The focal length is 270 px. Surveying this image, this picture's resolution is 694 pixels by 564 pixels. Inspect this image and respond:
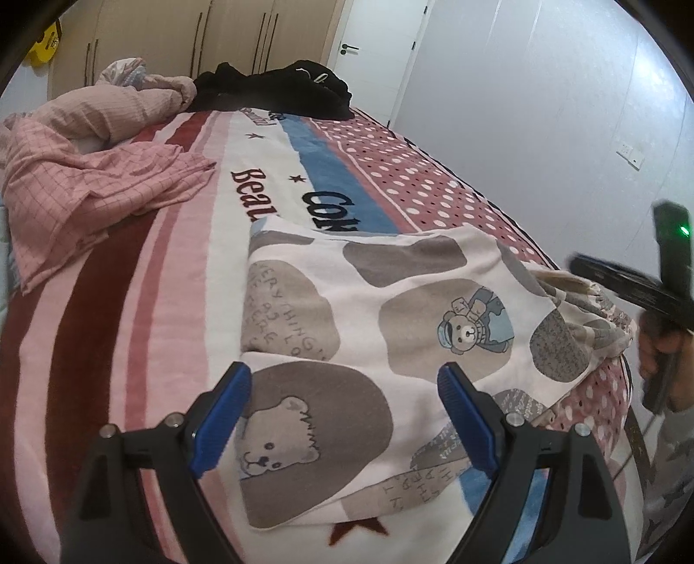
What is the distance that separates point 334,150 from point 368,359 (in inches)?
18.62

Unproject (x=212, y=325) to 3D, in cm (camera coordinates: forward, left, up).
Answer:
(17.8, 9.8, -2.4)

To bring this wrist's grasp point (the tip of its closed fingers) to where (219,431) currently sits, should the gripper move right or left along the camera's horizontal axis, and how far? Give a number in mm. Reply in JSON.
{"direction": "left", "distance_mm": 43}

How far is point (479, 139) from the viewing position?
156.9 cm

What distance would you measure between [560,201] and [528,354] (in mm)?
1571

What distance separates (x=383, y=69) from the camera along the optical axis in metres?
1.92

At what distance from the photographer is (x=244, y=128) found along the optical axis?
1.718ft

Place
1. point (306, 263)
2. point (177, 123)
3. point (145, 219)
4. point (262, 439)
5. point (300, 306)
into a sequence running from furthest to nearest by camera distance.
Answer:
1. point (177, 123)
2. point (145, 219)
3. point (306, 263)
4. point (300, 306)
5. point (262, 439)

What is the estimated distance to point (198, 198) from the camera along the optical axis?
11.32 inches

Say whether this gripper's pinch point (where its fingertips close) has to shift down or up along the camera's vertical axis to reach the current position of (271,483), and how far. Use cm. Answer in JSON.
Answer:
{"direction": "down", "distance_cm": 5.9}

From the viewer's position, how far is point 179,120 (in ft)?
1.84

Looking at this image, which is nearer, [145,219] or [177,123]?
[145,219]

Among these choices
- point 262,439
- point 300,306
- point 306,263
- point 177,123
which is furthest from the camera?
point 177,123

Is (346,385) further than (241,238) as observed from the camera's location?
No

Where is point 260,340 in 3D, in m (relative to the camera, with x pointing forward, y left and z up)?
(0.144, 0.048, -0.027)

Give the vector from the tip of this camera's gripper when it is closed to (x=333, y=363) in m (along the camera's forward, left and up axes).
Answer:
(0.011, 0.006, -0.004)

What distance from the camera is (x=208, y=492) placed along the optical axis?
10.1cm

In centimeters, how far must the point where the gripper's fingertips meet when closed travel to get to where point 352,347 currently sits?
2.3

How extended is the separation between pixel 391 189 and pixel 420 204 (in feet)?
0.17

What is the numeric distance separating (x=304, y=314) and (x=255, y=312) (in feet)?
0.10

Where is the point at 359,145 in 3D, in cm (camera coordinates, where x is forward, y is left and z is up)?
(54.4, -3.2, 33.5)

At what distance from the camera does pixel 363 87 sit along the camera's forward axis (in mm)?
2045

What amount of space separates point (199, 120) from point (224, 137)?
9.30 inches

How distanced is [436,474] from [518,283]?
170 millimetres

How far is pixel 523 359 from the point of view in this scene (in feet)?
0.59

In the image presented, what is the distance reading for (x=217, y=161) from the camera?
0.37 m

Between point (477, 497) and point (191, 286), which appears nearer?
point (477, 497)
